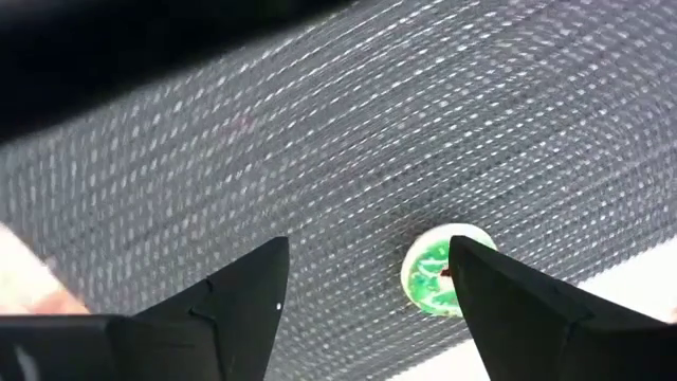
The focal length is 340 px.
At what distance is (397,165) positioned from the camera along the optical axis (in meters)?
0.162

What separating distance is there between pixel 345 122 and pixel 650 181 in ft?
0.533

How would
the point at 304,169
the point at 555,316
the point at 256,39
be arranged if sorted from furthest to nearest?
the point at 304,169 → the point at 256,39 → the point at 555,316

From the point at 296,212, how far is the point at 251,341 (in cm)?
9.6

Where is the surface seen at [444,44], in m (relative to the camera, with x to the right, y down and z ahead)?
(0.044, -0.063, 0.144)

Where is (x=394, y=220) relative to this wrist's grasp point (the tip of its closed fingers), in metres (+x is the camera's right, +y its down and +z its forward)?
(0.017, -0.006, 0.064)

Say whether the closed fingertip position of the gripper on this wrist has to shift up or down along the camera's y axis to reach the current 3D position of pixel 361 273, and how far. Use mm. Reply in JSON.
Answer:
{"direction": "down", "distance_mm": 23}

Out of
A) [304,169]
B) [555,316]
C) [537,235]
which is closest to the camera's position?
[555,316]

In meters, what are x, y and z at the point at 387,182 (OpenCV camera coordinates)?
(0.023, -0.006, 0.165)

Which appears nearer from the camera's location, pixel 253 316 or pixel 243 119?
pixel 253 316

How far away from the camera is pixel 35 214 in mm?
158

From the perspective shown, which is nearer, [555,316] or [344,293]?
[555,316]

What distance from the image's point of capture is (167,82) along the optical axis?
0.141 metres

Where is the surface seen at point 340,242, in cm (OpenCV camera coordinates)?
(0.0, 2.5, 17.6)

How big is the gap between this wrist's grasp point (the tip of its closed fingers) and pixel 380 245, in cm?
7.0

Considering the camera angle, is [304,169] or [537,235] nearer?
[304,169]

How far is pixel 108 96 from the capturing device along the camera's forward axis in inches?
5.56

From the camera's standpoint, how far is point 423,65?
0.480ft

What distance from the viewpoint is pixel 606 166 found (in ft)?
0.561

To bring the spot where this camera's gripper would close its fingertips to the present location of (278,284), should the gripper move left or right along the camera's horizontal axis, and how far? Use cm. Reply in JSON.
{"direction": "left", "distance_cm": 2.7}

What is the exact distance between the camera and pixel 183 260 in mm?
173

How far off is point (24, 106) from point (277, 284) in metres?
0.137

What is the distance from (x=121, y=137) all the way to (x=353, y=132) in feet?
0.333

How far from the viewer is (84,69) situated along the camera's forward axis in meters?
0.137

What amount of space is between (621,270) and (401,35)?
0.185 metres

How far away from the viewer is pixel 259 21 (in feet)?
0.444

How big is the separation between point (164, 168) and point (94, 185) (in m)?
0.033
